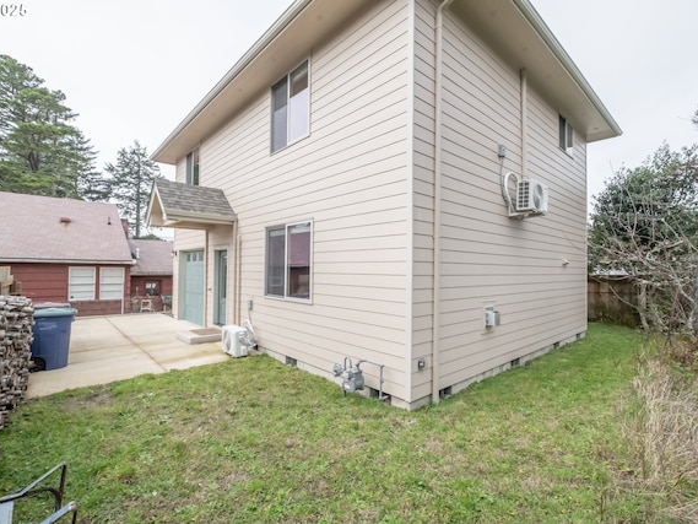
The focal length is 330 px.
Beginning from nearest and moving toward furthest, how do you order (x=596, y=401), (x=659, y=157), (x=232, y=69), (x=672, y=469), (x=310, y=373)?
(x=672, y=469) < (x=596, y=401) < (x=310, y=373) < (x=232, y=69) < (x=659, y=157)

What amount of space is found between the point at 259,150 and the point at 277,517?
5.79m

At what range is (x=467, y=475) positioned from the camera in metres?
2.42

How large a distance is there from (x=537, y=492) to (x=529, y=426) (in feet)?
3.52

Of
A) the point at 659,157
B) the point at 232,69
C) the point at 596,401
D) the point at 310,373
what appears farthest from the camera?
the point at 659,157

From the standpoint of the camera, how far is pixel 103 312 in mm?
13823

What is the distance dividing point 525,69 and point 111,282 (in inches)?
622

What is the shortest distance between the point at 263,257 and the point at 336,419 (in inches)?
137

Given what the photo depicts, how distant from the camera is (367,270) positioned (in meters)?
4.01

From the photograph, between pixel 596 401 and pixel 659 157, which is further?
pixel 659 157

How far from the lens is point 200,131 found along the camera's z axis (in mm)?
8390

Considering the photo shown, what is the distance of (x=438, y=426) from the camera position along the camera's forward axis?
318 cm

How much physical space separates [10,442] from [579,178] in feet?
33.1

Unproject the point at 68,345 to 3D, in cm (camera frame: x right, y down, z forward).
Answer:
(-438, 130, 543)

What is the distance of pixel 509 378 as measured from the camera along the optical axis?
4627mm

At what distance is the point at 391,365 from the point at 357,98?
330 centimetres

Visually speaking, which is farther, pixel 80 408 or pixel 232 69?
pixel 232 69

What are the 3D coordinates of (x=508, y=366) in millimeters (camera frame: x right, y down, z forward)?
(2530, 1646, 5113)

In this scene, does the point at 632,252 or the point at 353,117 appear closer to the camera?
the point at 353,117

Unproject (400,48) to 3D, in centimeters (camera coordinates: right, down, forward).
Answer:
(59, -240, 370)

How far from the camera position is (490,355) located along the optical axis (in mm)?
4684

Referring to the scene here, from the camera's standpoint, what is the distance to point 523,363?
5.42m

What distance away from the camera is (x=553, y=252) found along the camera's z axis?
655 cm
